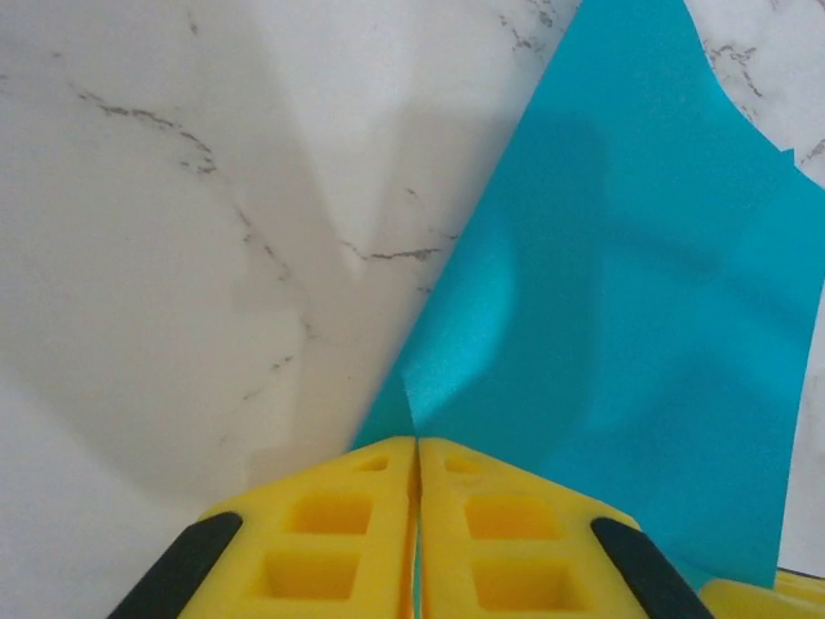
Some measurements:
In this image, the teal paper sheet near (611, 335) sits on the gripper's right.
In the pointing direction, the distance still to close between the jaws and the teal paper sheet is 22 mm.
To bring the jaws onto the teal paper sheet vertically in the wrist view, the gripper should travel 15 mm up.
